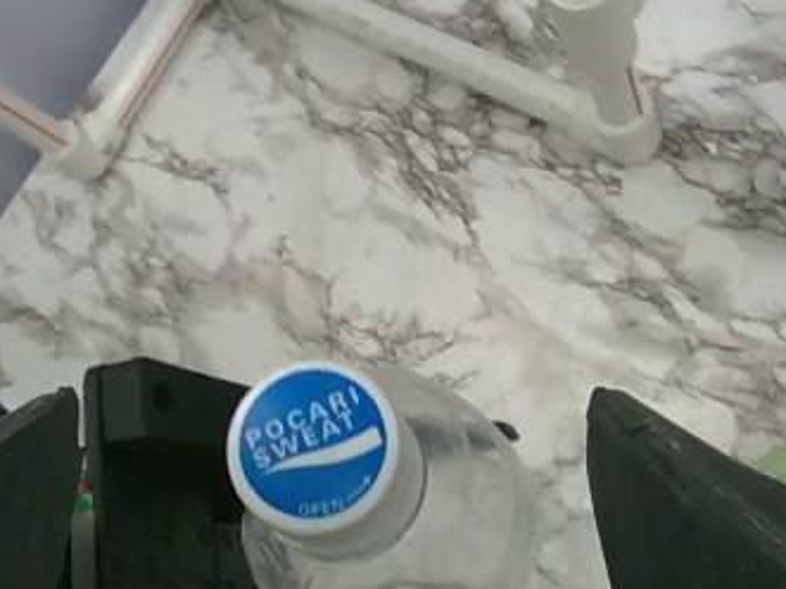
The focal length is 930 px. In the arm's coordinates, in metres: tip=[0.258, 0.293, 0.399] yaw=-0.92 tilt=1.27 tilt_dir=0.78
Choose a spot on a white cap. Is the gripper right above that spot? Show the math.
White cap: at (324, 461)
Spot straight below the gripper: (343, 420)
Gap right in the image ≈ -0.003 m
Gap up in the image ≈ -0.007 m
Image right, in the arm's axes = (cos(yaw), sin(yaw)) = (cos(-0.92), sin(-0.92)) = (0.606, -0.796)
Image up, in the arm's axes = (-sin(yaw), cos(yaw)) = (0.796, 0.606)
Move = gap right * image right + gap up * image up = -0.003 * (0.606, -0.796) + (-0.007) * (0.796, 0.606) = (-0.007, -0.002) m
Goal = tip + move = (0.258, 0.293) + (-0.007, -0.002) = (0.251, 0.291) m
Distance to move = sqrt((-0.007)^2 + (-0.002)^2) = 0.007 m
Lined up (within 0.02 m)? 0.007 < 0.02, so yes
